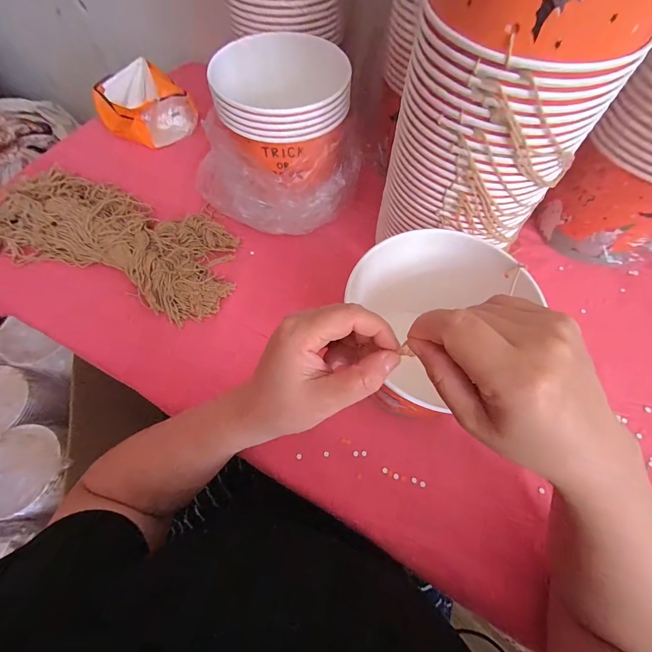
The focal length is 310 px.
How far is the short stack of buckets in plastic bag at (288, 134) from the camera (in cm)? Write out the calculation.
Opposite edges: (279, 32), (279, 234)
Actual size ≈ 28.0 cm
Size in the image = 234 - 32 = 202 px
Depth = focal length × actual size / size in the image = 310 × 28.0 / 202 = 43.0 cm
